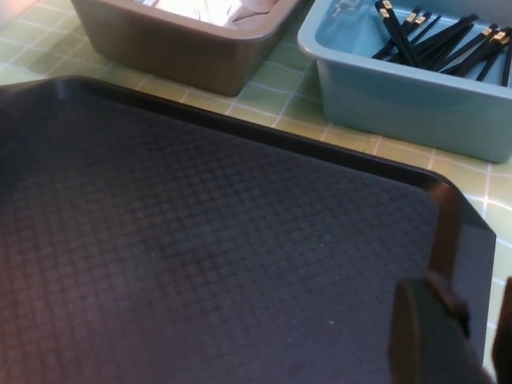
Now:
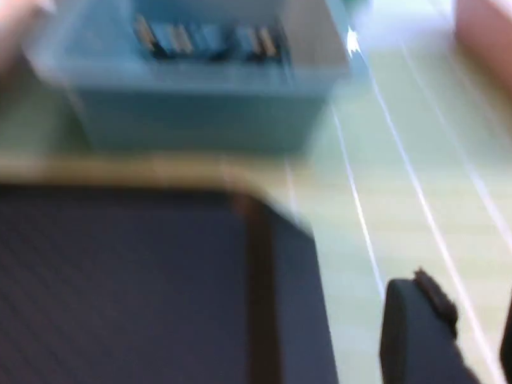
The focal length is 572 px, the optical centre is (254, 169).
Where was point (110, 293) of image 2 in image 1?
[326, 236]
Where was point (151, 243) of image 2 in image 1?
[361, 207]
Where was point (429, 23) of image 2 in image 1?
out of view
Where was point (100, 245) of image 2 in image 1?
[324, 199]
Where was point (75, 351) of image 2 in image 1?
[297, 270]
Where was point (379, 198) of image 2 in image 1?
out of view
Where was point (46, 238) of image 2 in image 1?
[286, 183]
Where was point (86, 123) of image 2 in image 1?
[328, 97]
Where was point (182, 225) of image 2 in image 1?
[388, 199]
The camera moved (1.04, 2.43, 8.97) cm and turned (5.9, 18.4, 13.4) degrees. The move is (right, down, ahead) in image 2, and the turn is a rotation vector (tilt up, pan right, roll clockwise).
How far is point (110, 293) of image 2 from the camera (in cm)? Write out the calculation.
Same point in image 1: (326, 236)
Lens distortion: small
Corrected for the turn = (326, 236) rotated by (-5.9, -18.4, -13.4) degrees = (163, 300)
Shift in x = 163 - 110 = 53 px
Pixels from centre = 163 - 254 = -91 px
Depth = (focal length * move right - pixels from centre * move ahead) / shift = (572 * 1.04 - (-91) * 8.97) / 53 = (594.88 - (-816.27)) / 53 = 1411.15 / 53 = 26.6 cm
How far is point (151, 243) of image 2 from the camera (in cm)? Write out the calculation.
Same point in image 1: (361, 207)
Lens distortion: small
Corrected for the turn = (361, 207) rotated by (-5.9, -18.4, -13.4) degrees = (190, 262)
Shift in x = 190 - 151 = 39 px
Pixels from centre = 190 - 254 = -64 px
Depth = (focal length * move right - pixels from centre * move ahead) / shift = (572 * 1.04 - (-64) * 8.97) / 39 = (594.88 - (-574.08)) / 39 = 1168.96 / 39 = 30.0 cm
